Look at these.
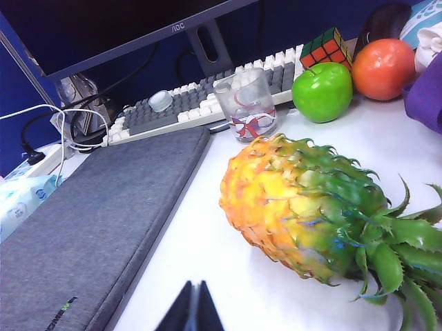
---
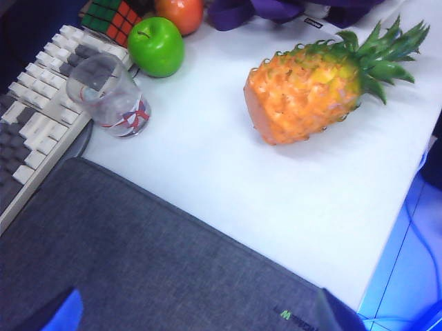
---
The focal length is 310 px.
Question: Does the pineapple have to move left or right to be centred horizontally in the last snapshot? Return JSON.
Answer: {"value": "left"}

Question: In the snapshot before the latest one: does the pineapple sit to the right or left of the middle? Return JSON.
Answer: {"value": "right"}

